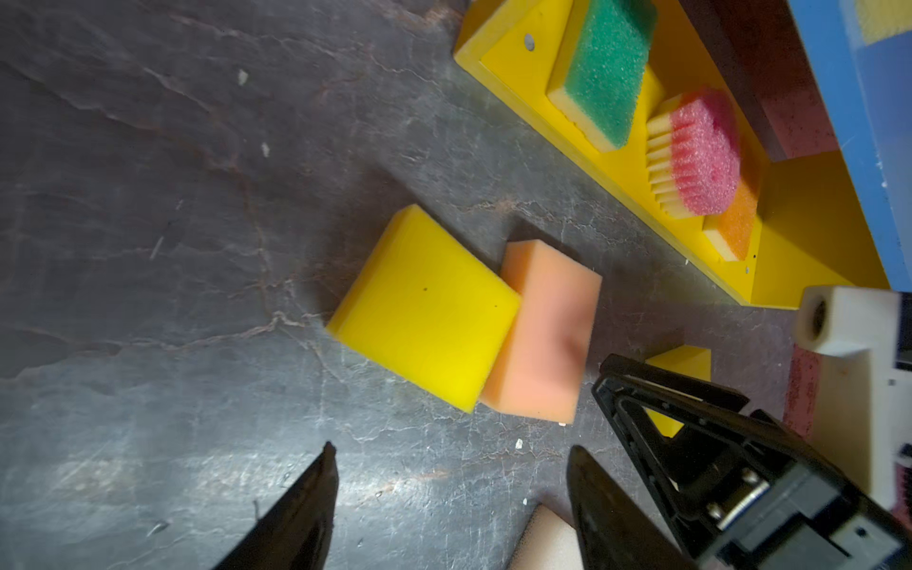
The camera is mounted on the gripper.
Q1. Suppose the yellow block located at (x=425, y=313) and the green sponge located at (x=600, y=66) swapped positions. From the camera's view, which side of the green sponge located at (x=600, y=66) would the yellow block located at (x=425, y=313) sit on, left or right?
A1. right

Q2. Should the camera swing right or left to carry the green sponge located at (x=600, y=66) away from the centre of the view?
A2. left

